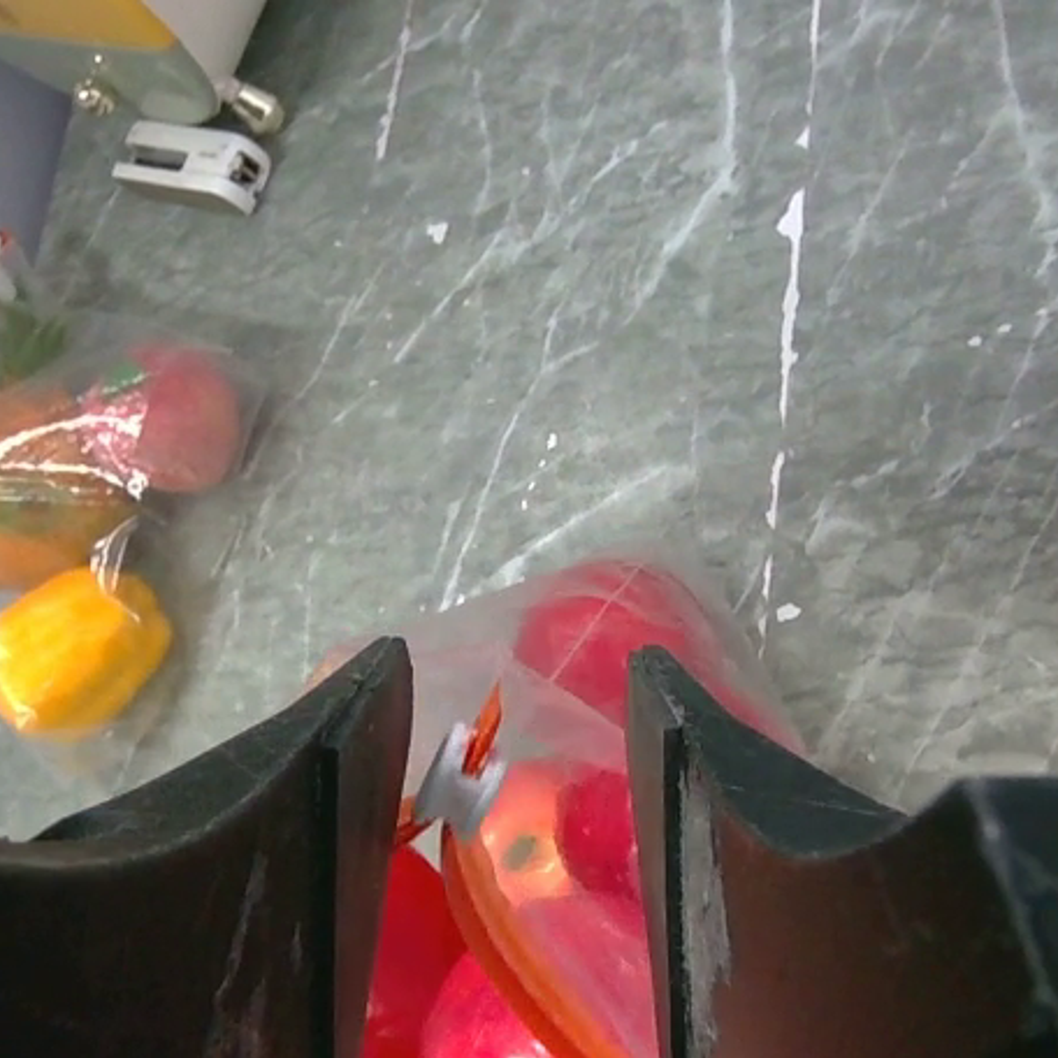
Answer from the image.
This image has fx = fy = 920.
A grasp on the red apple seen at (161, 428) requires a jaw opening of about 0.07m.
